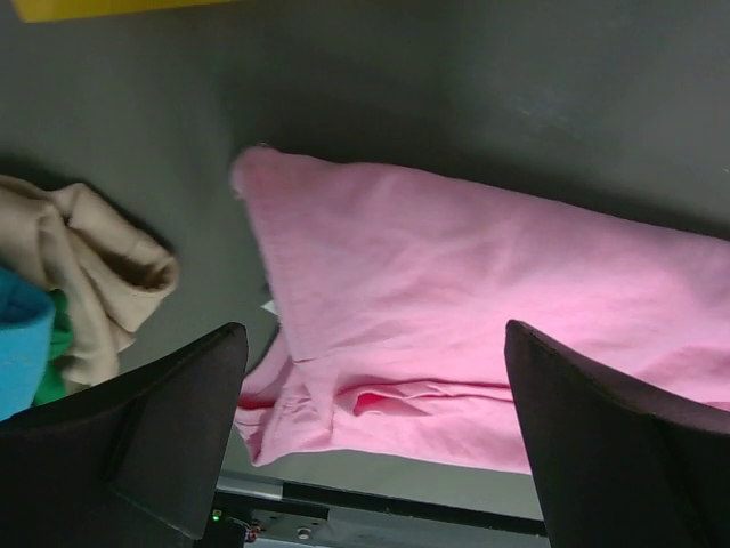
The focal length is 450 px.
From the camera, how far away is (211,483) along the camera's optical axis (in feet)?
0.39

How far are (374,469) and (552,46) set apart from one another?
31.7cm

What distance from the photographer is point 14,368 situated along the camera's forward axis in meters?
0.15

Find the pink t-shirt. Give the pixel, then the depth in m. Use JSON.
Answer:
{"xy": [456, 309], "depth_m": 0.182}

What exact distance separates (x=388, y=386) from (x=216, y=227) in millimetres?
118

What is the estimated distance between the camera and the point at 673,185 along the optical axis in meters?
0.16

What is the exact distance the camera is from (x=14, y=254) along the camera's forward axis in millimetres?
157

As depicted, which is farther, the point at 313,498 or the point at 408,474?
the point at 313,498

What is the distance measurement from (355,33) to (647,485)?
0.13 meters

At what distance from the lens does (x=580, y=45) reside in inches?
5.00

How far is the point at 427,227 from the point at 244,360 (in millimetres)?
75

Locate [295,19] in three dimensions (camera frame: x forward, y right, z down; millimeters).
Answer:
(124, -21, -71)

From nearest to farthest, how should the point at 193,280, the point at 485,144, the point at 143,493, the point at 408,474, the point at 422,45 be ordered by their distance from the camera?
1. the point at 143,493
2. the point at 422,45
3. the point at 485,144
4. the point at 193,280
5. the point at 408,474

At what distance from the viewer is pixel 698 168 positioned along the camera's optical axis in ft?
0.51

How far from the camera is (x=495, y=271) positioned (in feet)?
0.53

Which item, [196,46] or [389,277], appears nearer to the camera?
[196,46]

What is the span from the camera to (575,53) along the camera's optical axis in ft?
0.42

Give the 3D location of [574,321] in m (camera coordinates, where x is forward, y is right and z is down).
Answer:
(0.186, 0.086, 0.020)
